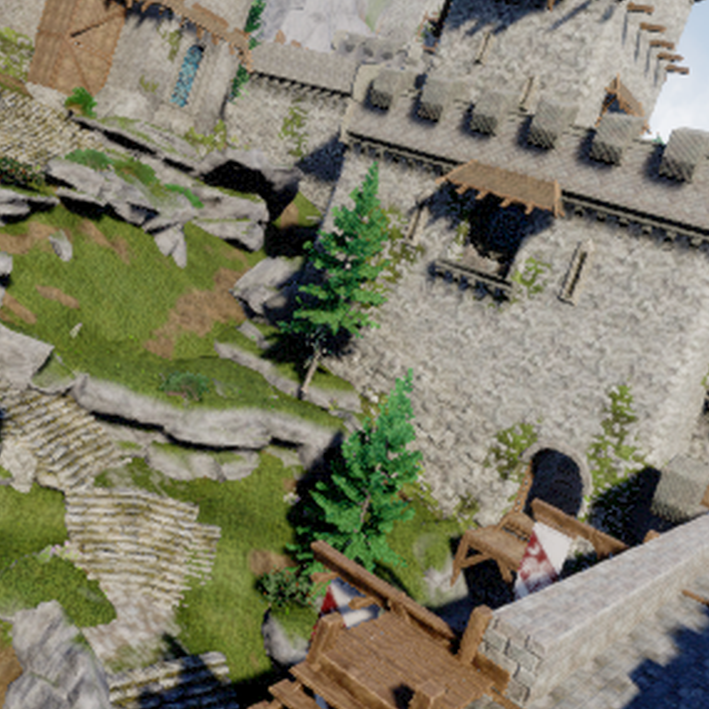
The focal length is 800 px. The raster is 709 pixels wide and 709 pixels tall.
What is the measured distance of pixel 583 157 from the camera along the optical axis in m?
32.4

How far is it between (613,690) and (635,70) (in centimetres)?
3752

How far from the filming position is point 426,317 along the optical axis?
36744 mm

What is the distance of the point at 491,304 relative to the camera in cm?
3485

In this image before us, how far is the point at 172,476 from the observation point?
100 ft

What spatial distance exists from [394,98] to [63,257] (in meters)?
16.8

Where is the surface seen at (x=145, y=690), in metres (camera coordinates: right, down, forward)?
(-5.35, 8.63, 21.87)

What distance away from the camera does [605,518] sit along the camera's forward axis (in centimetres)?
3131

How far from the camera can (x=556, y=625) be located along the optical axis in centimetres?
1248

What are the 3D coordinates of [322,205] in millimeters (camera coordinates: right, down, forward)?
(-2193, -11055, 57455)

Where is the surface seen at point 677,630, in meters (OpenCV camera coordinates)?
(7.05, 5.91, 17.23)

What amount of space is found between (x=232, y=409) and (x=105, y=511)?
622cm

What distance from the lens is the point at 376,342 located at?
37.7 m

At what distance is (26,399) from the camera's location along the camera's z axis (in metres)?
28.6

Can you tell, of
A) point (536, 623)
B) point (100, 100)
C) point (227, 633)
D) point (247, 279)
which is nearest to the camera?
point (536, 623)

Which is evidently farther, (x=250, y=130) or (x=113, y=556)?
(x=250, y=130)

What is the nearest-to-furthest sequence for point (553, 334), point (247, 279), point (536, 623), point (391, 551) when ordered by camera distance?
point (536, 623) → point (391, 551) → point (553, 334) → point (247, 279)

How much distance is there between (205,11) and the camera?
46085 millimetres

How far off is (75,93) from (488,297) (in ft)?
84.3

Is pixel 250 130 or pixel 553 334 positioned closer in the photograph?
pixel 553 334

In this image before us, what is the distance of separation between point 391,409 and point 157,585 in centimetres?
932

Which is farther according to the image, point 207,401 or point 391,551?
point 207,401

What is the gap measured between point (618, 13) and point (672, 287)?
1659cm
